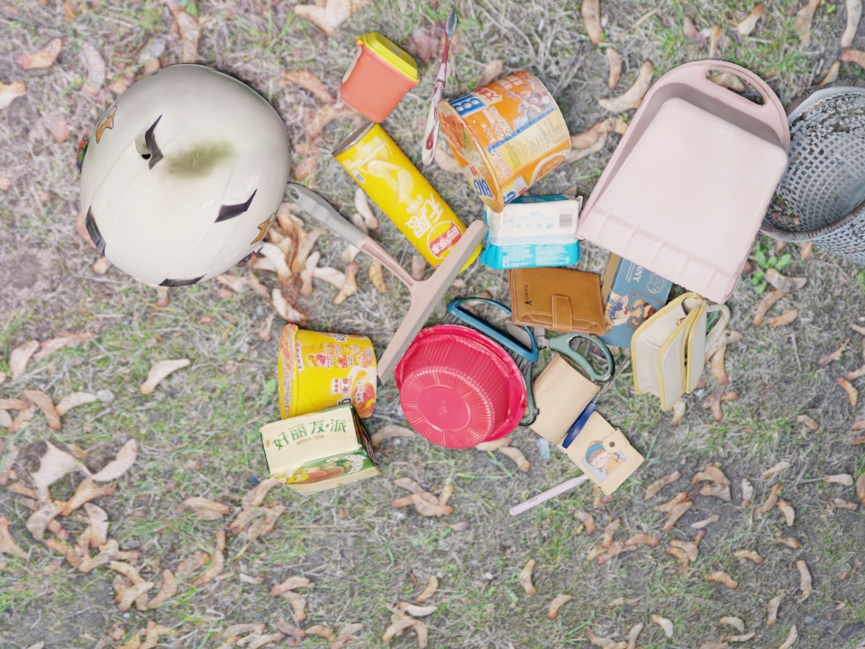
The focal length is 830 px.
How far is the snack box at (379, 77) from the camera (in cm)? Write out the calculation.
Opposite edges: (398, 46), (353, 108)
Physical span across the line of sight: about 9.0 cm
Apparent span = sqrt((398 - 353)^2 + (108 - 46)^2) = 77 px
Distance = focal length * physical span / apparent span = 830 * 9.0 / 77 = 97.0 cm
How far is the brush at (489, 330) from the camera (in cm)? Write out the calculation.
Opposite edges: (456, 297), (536, 363)
Physical span across the line of sight: about 14.1 cm
Apparent span = sqrt((536 - 456)^2 + (363 - 297)^2) = 104 px
Distance = focal length * physical span / apparent span = 830 * 14.1 / 104 = 112.5 cm
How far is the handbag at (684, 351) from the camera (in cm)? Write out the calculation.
Opposite edges: (697, 294), (647, 394)
Physical span across the line of sight: about 16.0 cm
Apparent span = sqrt((697 - 647)^2 + (394 - 294)^2) = 112 px
Distance = focal length * physical span / apparent span = 830 * 16.0 / 112 = 118.6 cm
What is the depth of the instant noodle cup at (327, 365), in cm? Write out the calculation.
Opposite edges: (278, 372), (377, 372)
Physical span across the line of sight: about 12.9 cm
Apparent span = 377 - 278 = 99 px
Distance = focal length * physical span / apparent span = 830 * 12.9 / 99 = 108.2 cm
